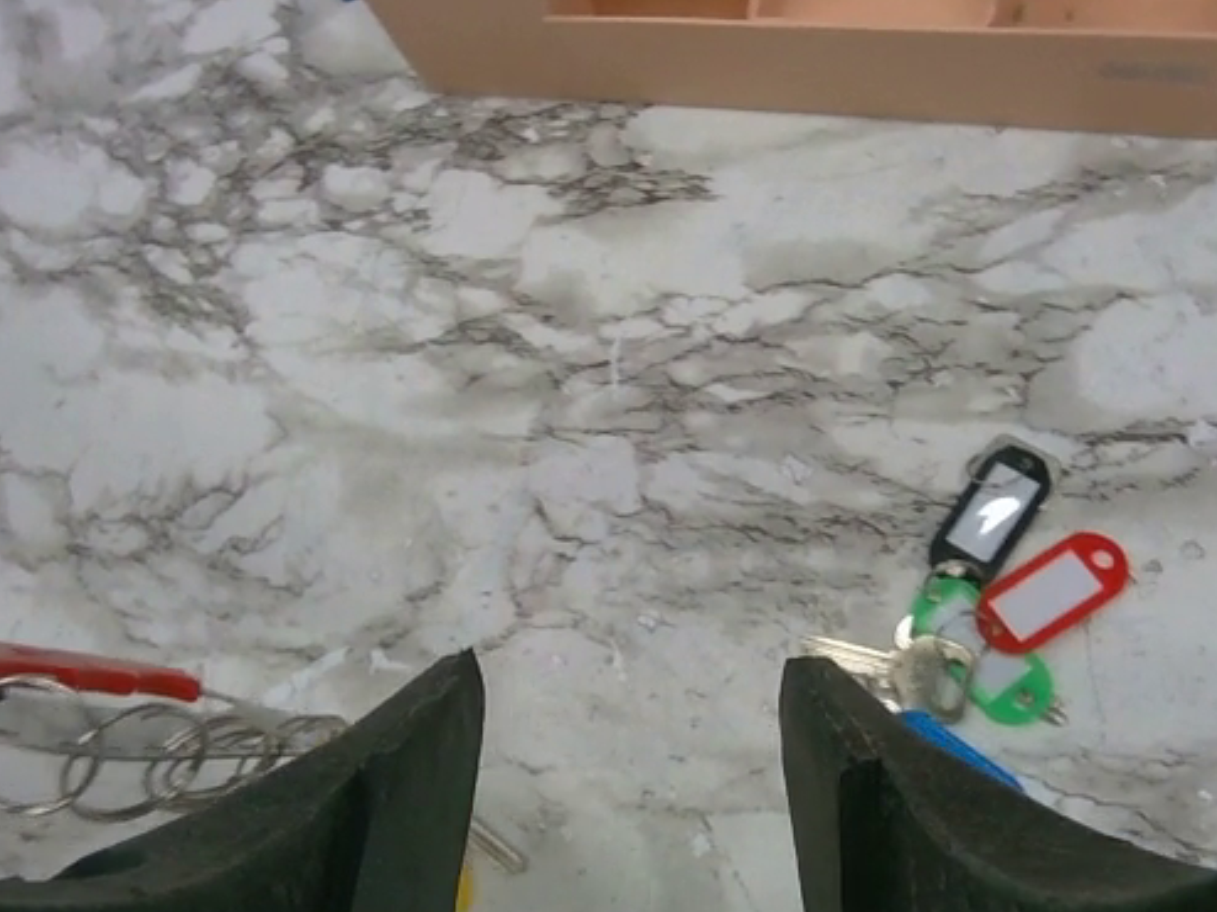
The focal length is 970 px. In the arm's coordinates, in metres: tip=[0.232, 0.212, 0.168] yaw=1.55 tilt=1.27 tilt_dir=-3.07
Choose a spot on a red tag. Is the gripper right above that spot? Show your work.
Red tag: at (1045, 597)
Where the gripper would land: (800, 795)
Gap right in the image ≈ 0.076 m
Gap up in the image ≈ 0.051 m
Image right, in the arm's axes = (cos(yaw), sin(yaw)) = (cos(1.55), sin(1.55)) = (0.021, 1.000)
Image up, in the arm's axes = (-sin(yaw), cos(yaw)) = (-1.000, 0.021)
Move = gap right × image right + gap up × image up = 0.076 × (0.021, 1.000) + 0.051 × (-1.000, 0.021) = (-0.049, 0.077) m
Target = tip + move = (0.232, 0.212) + (-0.049, 0.077) = (0.183, 0.289) m
Distance to move = √((-0.049)² + 0.077²) = 0.091 m
Lined up (within 0.02 m)? 0.091 ≥ 0.02, so no
